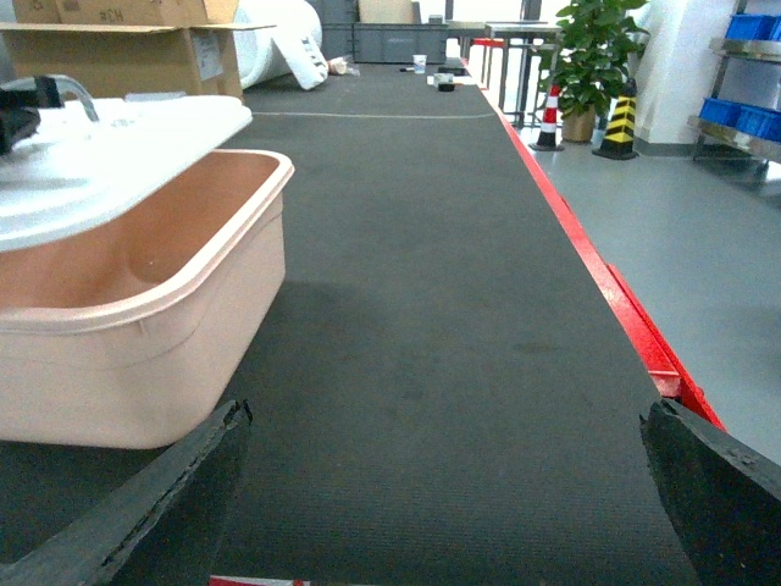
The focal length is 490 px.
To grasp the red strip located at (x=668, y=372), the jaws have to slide right.
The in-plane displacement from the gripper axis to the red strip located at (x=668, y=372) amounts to 23.7 cm right and 21.3 cm down.
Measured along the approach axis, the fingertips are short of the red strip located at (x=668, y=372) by 28.5 cm.
